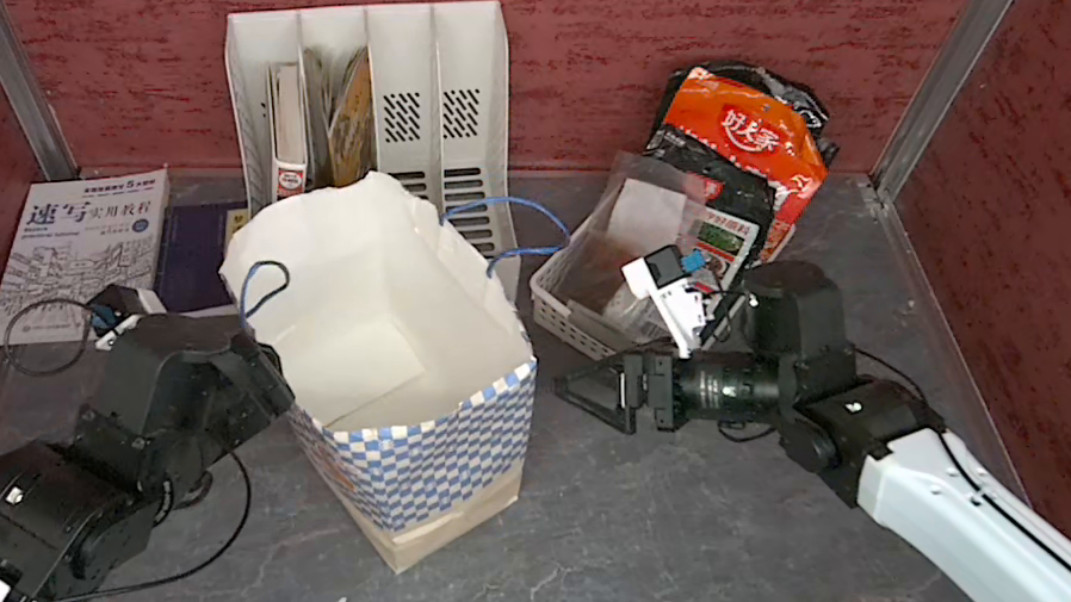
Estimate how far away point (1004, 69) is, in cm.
103.2
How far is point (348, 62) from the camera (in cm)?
102.8
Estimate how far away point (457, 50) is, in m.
1.083
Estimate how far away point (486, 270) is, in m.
0.773
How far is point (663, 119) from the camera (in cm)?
106.3
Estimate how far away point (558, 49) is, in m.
1.105
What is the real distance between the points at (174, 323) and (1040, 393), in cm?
95.1
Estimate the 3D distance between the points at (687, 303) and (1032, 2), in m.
0.630
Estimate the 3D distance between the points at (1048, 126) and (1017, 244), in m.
0.138
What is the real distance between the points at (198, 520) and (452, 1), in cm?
66.3
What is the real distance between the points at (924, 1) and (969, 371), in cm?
46.5
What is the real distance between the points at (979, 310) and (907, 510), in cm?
65.4
